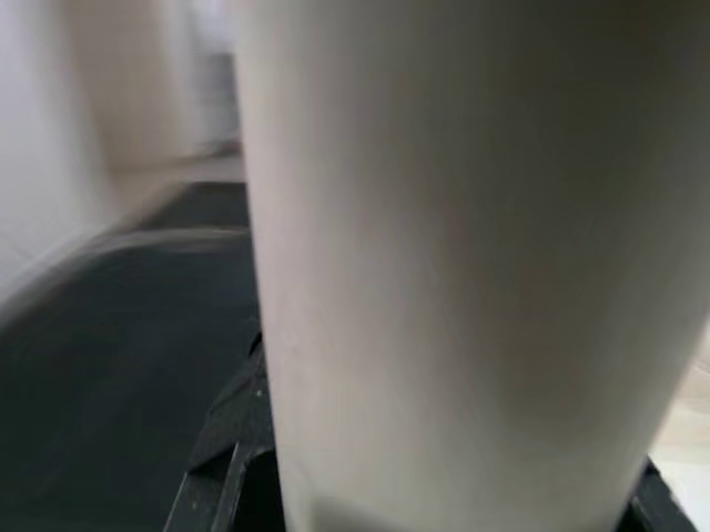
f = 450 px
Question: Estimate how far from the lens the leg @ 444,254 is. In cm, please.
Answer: 4.9 cm

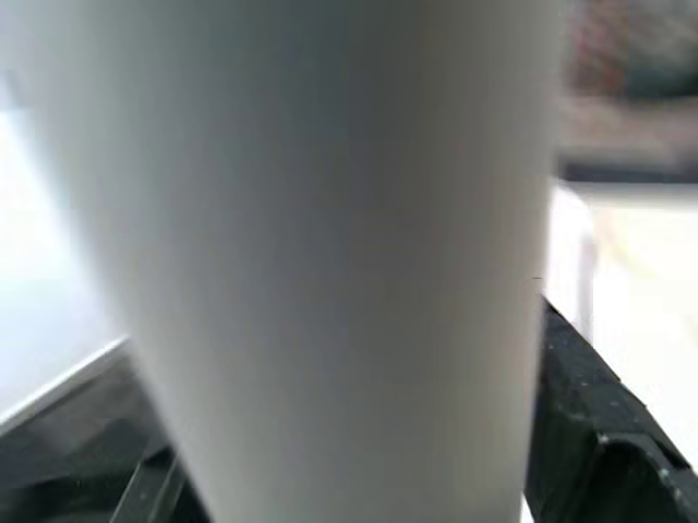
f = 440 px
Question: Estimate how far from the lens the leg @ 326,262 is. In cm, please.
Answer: 6.2 cm

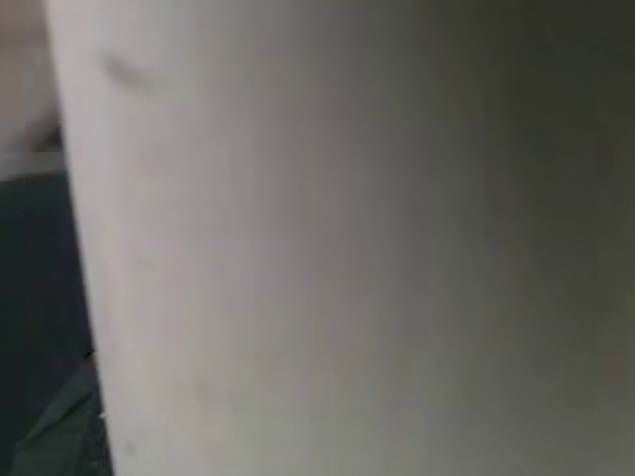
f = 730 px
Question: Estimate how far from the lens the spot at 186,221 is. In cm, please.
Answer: 5.3 cm

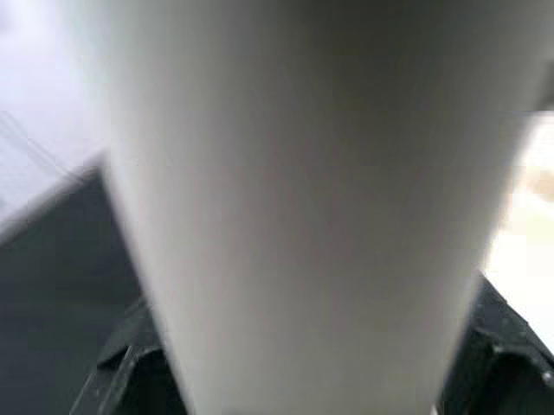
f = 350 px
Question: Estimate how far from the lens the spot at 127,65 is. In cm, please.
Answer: 5.5 cm

